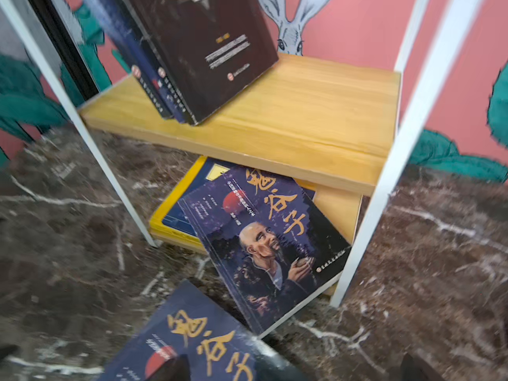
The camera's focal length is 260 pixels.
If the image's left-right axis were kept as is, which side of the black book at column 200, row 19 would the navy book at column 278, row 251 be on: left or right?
right
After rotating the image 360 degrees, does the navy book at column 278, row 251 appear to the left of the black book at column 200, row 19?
no
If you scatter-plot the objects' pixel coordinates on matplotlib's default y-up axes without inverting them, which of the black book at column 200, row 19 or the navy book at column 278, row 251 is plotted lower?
the black book
